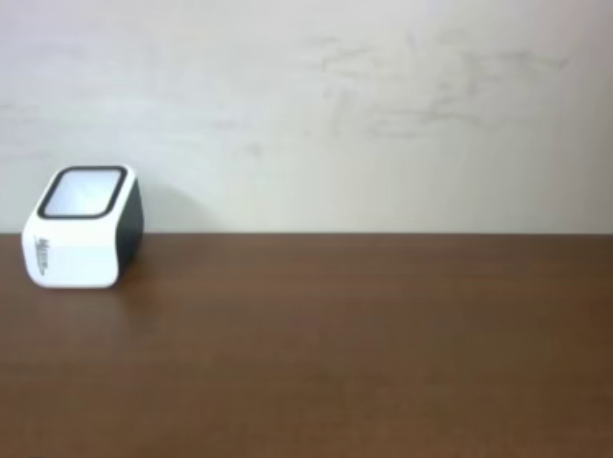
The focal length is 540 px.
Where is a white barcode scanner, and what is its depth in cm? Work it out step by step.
Pixel: (82, 232)
Edges: (25, 227), (142, 227)
Size in pixels = 142 - 25 = 117 px
True size ~ 11.2 cm
Distance from the camera = focal length * true size / size in pixels = 540 * 11.2 / 117 = 51.7 cm
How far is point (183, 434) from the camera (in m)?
0.344
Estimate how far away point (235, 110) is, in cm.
56.9
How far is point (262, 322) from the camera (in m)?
0.460
